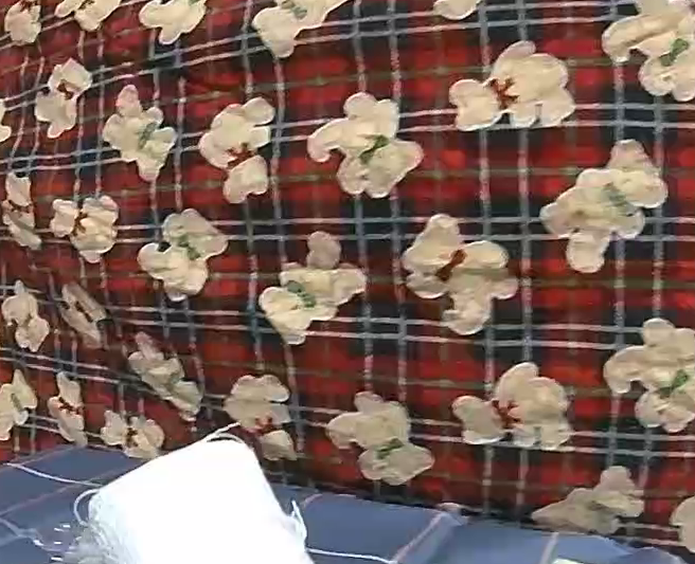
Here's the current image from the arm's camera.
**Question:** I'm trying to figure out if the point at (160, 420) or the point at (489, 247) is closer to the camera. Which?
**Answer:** The point at (489, 247)

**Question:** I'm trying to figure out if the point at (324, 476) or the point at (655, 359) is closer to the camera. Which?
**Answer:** The point at (655, 359)

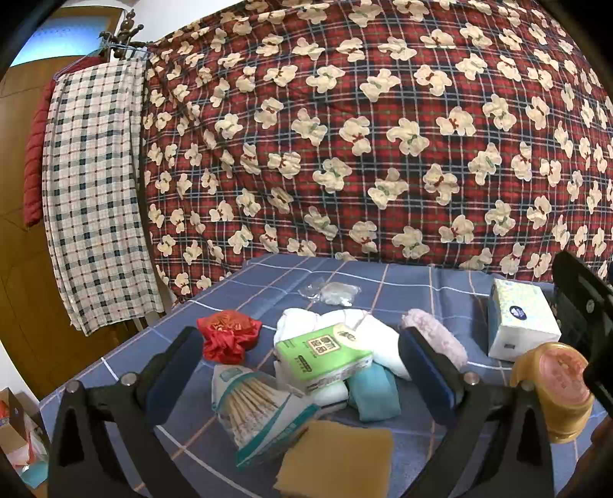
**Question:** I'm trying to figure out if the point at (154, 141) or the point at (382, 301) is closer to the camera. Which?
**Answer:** The point at (382, 301)

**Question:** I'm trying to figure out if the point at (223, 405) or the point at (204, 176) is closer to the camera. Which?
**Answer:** The point at (223, 405)

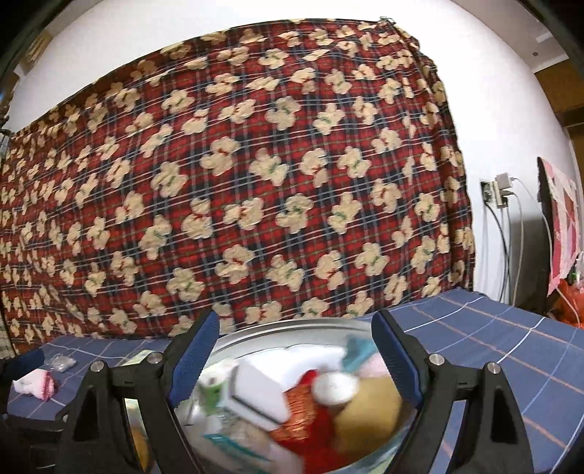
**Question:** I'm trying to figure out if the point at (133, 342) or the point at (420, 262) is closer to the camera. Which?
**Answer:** The point at (133, 342)

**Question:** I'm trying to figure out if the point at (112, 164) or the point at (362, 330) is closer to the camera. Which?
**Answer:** The point at (362, 330)

